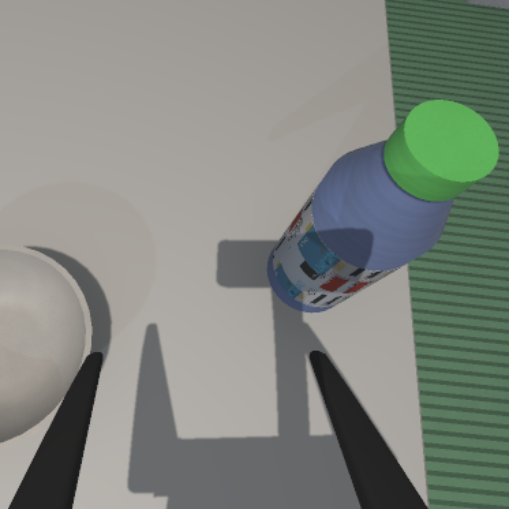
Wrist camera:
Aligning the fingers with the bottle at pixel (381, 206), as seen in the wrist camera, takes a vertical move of 0.051m up.
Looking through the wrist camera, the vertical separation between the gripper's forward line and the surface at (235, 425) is 0.084m down.
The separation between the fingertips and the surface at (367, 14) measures 0.321m.
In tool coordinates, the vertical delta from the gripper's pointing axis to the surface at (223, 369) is 0.065m down.
